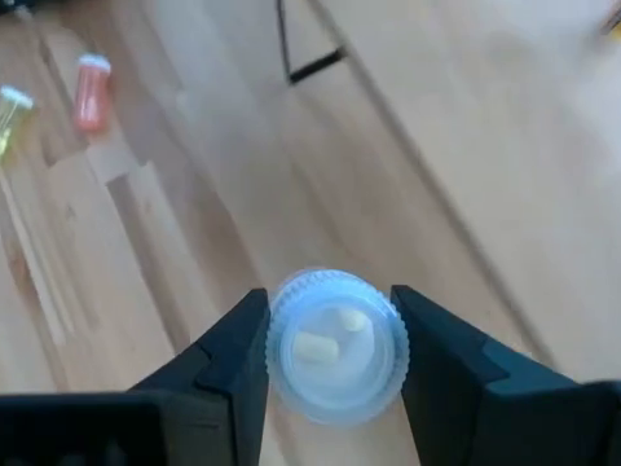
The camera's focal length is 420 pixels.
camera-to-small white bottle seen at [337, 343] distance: 9 centimetres
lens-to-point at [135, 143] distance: 36 centimetres
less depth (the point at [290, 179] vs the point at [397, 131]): The point at [397, 131]
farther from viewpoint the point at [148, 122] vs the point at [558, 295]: The point at [148, 122]
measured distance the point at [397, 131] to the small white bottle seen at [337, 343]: 14 centimetres
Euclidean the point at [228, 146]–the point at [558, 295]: 27 centimetres
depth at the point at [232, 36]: 39 centimetres
